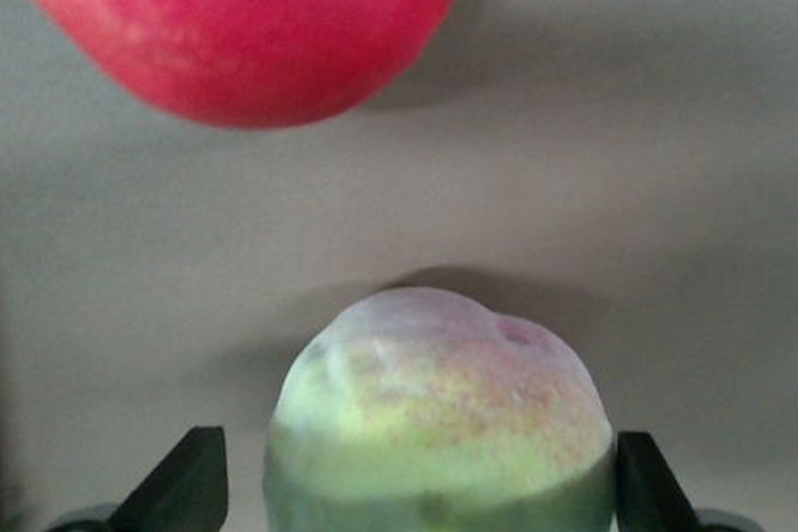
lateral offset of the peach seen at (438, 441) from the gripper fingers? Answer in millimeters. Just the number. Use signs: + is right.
4

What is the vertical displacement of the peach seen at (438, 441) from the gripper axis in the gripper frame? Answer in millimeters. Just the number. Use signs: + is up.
19

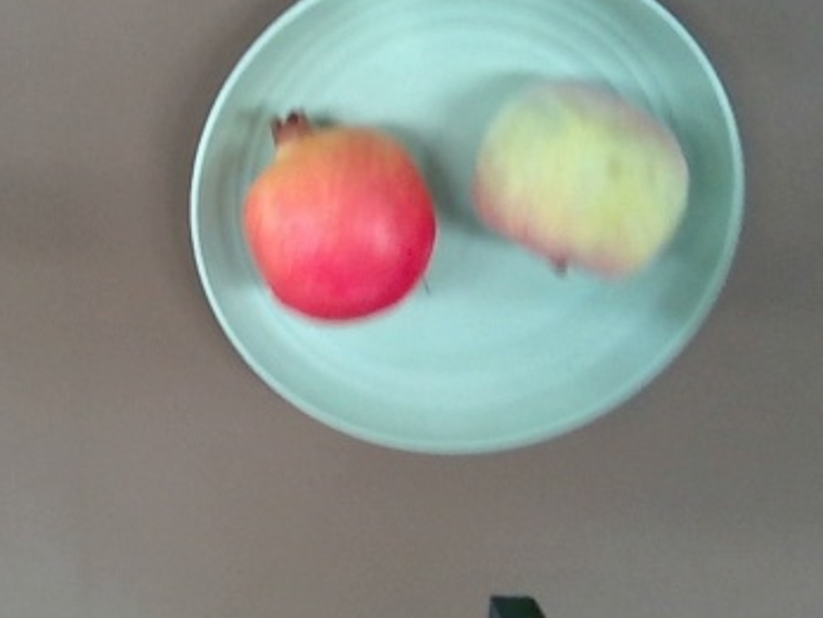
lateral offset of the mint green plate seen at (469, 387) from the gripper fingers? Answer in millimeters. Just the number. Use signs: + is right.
99

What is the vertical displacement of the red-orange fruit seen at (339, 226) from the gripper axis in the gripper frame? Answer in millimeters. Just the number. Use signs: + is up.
59

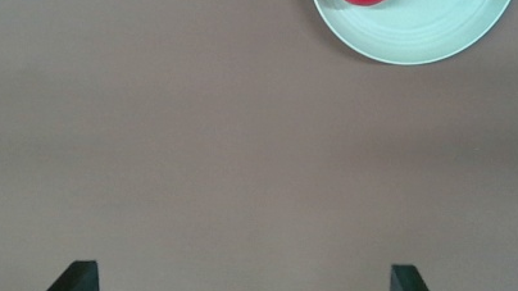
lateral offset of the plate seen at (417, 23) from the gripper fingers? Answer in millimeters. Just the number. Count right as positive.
167

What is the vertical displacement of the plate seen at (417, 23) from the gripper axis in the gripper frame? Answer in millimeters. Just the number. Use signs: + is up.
94

